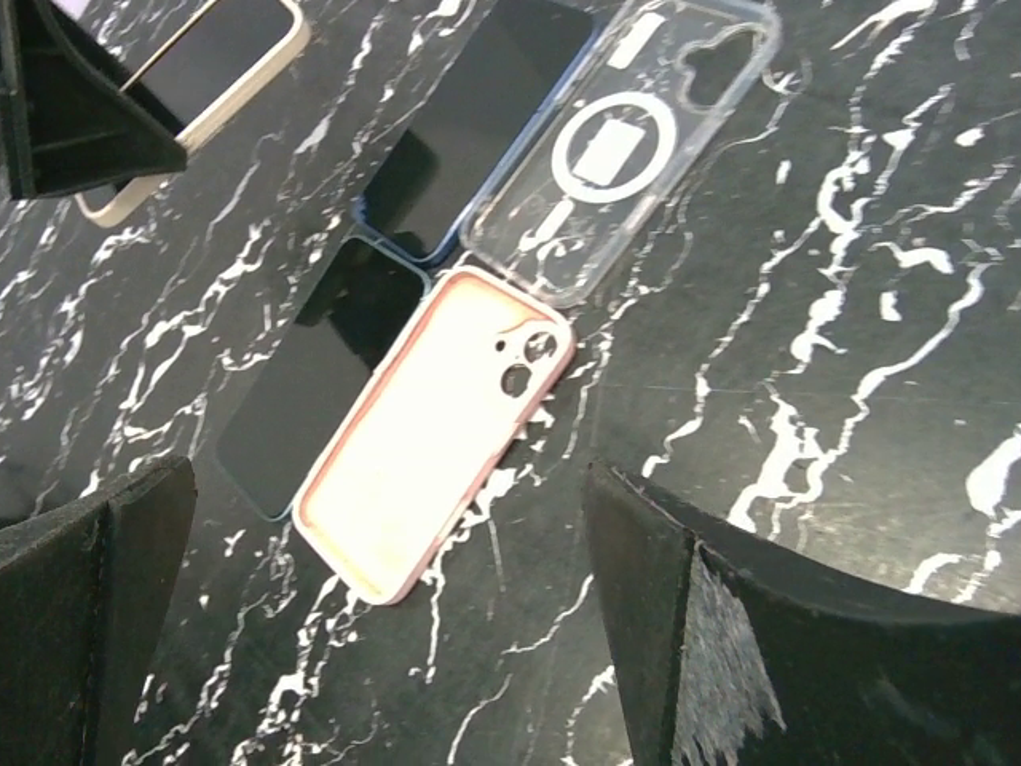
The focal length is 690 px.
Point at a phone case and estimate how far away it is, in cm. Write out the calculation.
Location: (487, 342)
Edges: (331, 567), (522, 294)
Apparent size = √((522 − 331)² + (567 − 294)²) = 333 px
True size ≈ 15.3 cm
Depth = focal length × true size ÷ apparent size = 690 × 15.3 ÷ 333 = 31.7 cm
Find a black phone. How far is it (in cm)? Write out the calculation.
Location: (356, 311)
Edges: (242, 491), (392, 254)
Apparent size = √((392 − 242)² + (491 − 254)²) = 280 px
True size ≈ 14.8 cm
Depth = focal length × true size ÷ apparent size = 690 × 14.8 ÷ 280 = 36.5 cm
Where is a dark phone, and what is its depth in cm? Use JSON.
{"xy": [173, 80], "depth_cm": 34.6}
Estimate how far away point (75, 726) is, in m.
0.10
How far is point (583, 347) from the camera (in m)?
0.30
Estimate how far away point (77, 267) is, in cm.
52.0
